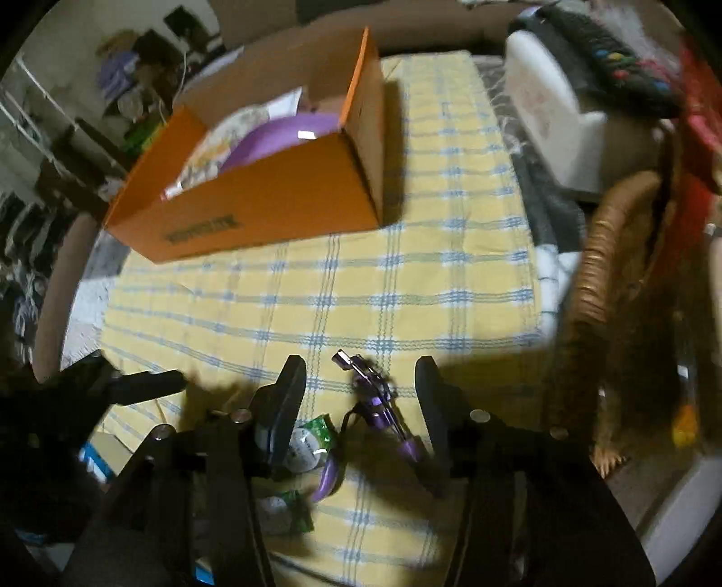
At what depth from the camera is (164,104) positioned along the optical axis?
867 mm

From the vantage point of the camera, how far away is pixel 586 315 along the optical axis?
0.265 ft

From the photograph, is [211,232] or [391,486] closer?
[391,486]

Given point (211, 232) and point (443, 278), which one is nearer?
point (443, 278)

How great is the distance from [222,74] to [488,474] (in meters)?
0.458

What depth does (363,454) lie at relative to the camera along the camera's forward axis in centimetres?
14.8

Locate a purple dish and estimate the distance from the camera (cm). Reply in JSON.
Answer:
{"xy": [280, 136], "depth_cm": 25.0}

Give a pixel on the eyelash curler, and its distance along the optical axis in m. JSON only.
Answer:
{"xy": [377, 407], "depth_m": 0.157}

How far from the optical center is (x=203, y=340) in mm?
219

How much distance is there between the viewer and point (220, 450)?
0.060 metres

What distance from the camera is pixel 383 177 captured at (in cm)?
22.5

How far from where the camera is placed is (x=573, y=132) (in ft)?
0.380

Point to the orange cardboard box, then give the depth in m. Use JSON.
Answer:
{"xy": [271, 203], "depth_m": 0.176}

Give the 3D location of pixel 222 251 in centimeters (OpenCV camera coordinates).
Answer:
(-13.4, -4.0, 25.2)

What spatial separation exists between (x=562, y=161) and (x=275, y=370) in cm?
25.7

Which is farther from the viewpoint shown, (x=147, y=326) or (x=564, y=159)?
(x=147, y=326)

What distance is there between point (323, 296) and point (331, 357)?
0.148 feet

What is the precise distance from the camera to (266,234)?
0.707 feet

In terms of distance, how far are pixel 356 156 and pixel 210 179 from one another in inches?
3.61

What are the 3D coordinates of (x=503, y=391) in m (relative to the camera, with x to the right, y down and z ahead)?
(0.082, 0.056, 0.135)

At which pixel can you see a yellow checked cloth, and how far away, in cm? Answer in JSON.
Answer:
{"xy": [406, 280], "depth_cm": 18.3}
